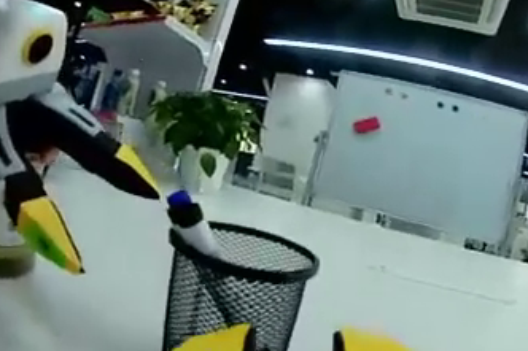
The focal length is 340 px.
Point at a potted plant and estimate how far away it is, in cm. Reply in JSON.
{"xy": [205, 126], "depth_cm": 94.4}
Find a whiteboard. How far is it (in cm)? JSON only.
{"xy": [438, 169], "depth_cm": 133.9}
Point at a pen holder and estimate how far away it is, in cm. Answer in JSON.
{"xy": [255, 285], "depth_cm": 15.1}
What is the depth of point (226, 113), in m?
0.970
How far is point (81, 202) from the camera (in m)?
0.488
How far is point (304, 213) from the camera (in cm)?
108.5
